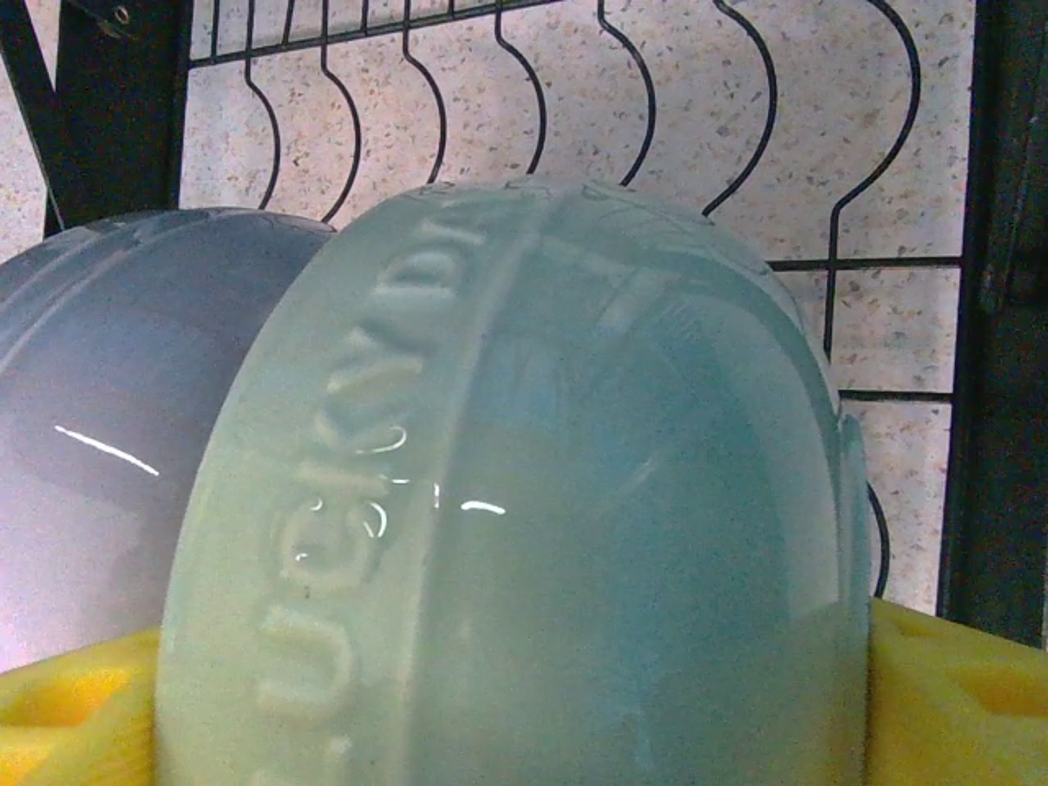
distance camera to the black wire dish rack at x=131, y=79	235 mm
